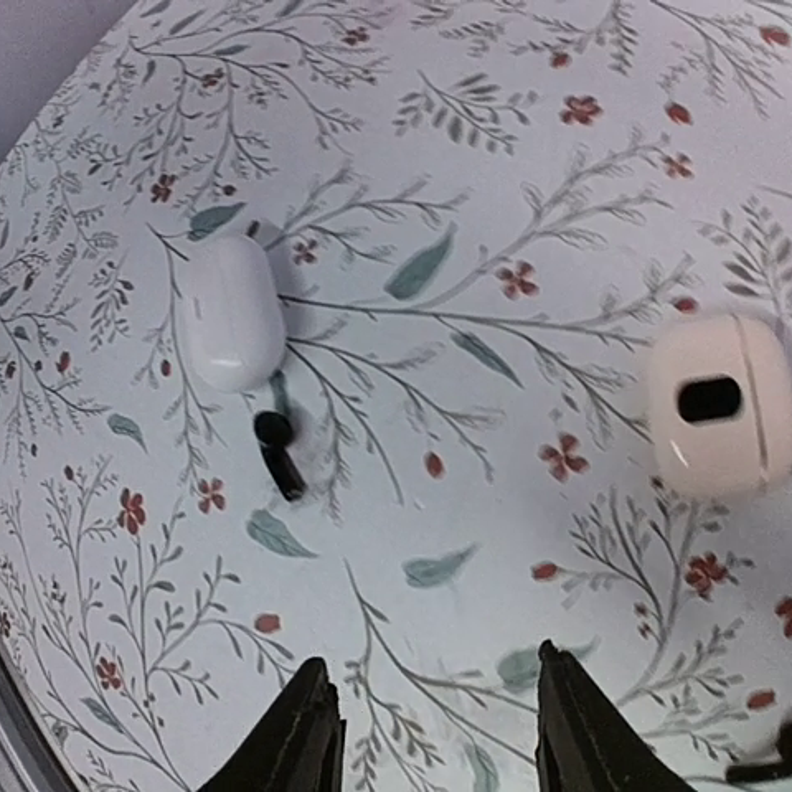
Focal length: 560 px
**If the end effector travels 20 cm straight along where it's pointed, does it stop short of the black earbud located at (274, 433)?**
nope

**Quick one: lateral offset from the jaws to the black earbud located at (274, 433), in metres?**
0.056 m left

